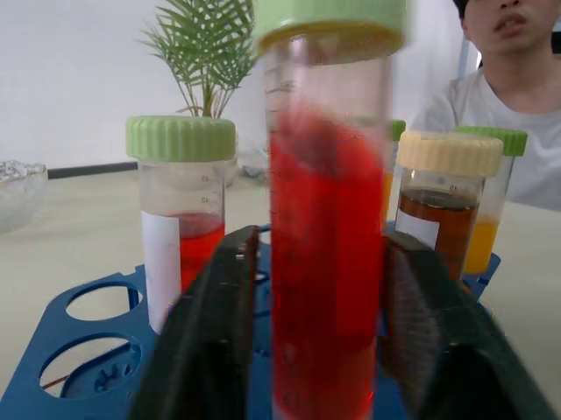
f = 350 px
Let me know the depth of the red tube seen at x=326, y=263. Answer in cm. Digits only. 7.6
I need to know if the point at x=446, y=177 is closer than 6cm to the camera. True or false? False
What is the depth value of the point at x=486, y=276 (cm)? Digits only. 17.5
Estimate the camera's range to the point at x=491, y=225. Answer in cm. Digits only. 17.6
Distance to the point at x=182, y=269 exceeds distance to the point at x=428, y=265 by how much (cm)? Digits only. 4.1
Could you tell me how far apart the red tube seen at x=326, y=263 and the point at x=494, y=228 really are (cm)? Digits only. 14.3
